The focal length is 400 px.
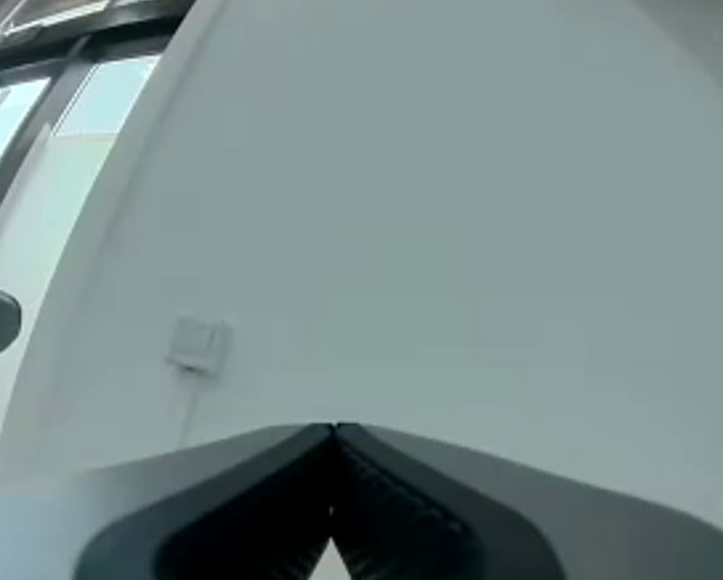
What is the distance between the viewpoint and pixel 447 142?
703mm

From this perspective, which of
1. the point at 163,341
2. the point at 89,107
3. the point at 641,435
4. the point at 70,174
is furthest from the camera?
the point at 89,107

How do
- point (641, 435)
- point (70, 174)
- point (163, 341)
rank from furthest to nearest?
point (70, 174)
point (163, 341)
point (641, 435)

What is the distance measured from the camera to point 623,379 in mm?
534

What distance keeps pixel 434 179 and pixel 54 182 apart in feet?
4.873

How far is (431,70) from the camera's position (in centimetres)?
77.0

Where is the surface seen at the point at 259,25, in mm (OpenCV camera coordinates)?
(-269, -698, 908)

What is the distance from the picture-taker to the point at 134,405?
1.990ft

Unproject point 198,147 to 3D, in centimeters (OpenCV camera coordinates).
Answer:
(-34.7, -29.6, 77.8)

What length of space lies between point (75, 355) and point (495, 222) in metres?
0.777

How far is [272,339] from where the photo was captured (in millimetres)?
621

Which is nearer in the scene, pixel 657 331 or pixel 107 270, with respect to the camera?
pixel 657 331

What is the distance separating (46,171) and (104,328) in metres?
1.191

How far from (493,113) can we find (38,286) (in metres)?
1.435

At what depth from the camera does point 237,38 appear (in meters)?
0.900

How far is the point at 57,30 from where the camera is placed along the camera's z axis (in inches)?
62.49

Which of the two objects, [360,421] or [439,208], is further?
[439,208]

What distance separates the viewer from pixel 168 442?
0.580 m

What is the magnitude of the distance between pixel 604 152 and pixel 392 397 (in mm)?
570

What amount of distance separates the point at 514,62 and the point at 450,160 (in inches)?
12.14

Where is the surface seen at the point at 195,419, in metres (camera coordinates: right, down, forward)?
(-0.252, 0.205, 0.591)

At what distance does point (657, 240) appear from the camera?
591mm

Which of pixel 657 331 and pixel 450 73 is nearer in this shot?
pixel 657 331
